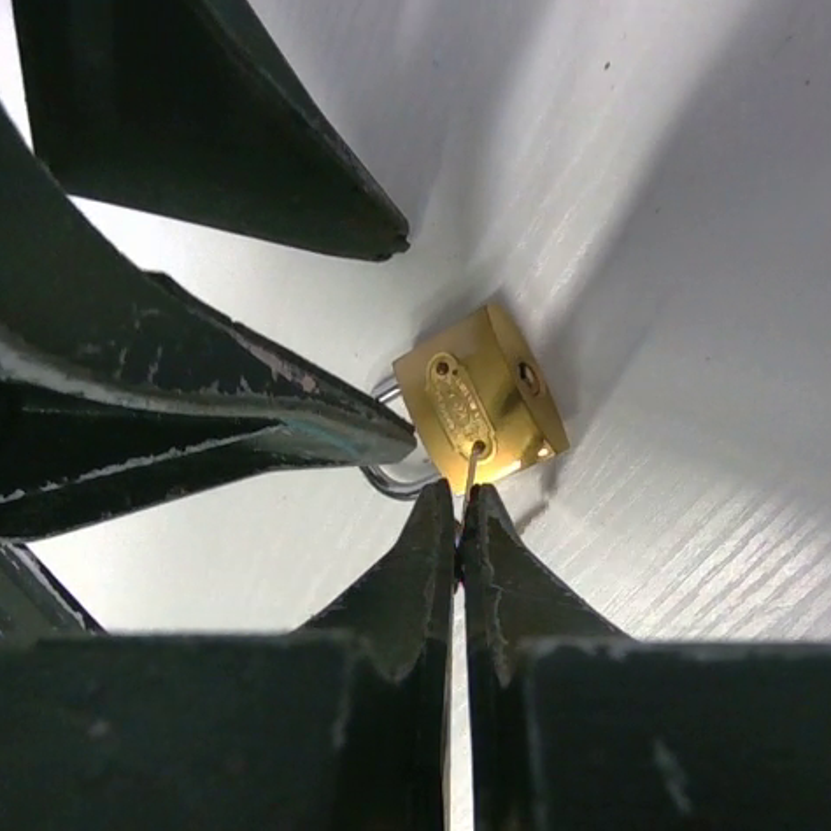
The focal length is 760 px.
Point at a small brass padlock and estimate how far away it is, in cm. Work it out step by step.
Position in the image: (475, 393)
Edges: (444, 332), (514, 471)
Size in the image = √((514 − 444)² + (471 − 332)²) = 156 px
Physical size ≈ 3.5 cm
Depth = focal length × physical size ÷ size in the image = 760 × 3.5 ÷ 156 = 17.1 cm
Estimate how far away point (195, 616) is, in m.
0.271
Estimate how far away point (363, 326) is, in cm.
19.6
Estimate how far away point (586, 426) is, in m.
0.172
